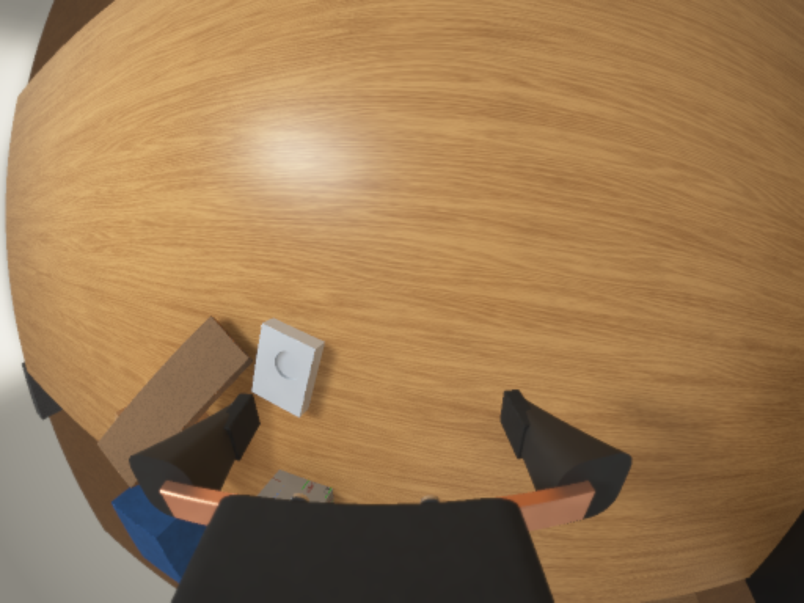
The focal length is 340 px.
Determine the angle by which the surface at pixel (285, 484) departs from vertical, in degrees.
about 0 deg
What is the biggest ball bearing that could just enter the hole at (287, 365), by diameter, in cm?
about 2.7 cm
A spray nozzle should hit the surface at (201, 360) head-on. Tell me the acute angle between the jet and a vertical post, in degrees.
about 39 deg
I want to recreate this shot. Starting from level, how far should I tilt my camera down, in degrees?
about 71 deg
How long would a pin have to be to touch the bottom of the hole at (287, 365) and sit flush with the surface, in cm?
about 0.4 cm
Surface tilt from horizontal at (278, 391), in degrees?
about 0 deg
